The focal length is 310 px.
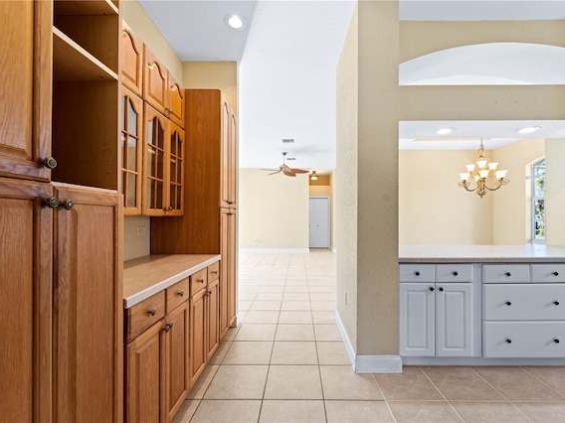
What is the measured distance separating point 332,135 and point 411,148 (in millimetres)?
1865

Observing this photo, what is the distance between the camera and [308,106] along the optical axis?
493 cm

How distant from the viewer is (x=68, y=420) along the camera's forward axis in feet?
3.44

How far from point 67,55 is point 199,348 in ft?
6.16

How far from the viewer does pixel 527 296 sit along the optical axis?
7.92ft

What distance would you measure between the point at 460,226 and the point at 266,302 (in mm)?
4965

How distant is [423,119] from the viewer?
2.49m

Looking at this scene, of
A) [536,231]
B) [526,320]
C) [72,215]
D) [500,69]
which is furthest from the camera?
[536,231]

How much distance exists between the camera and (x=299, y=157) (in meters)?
8.71

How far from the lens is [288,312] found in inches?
156

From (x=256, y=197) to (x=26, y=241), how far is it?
9.65m

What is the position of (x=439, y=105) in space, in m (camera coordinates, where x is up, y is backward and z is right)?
(0.87, -2.51, 1.29)

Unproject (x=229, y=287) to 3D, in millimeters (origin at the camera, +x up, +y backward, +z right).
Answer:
(-770, -3180, -533)

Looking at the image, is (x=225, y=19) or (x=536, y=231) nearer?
(x=225, y=19)

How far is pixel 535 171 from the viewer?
5539 millimetres

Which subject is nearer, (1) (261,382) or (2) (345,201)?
(1) (261,382)

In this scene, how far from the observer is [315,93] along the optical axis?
14.5ft

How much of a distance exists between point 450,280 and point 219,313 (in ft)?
6.41

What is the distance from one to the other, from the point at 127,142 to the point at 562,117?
3.30m

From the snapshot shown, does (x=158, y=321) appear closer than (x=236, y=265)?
Yes

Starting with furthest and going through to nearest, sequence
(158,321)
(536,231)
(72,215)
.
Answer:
1. (536,231)
2. (158,321)
3. (72,215)

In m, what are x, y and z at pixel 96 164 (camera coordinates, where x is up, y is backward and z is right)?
(0.20, -1.36, -0.79)

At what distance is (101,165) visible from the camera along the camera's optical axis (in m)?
1.36
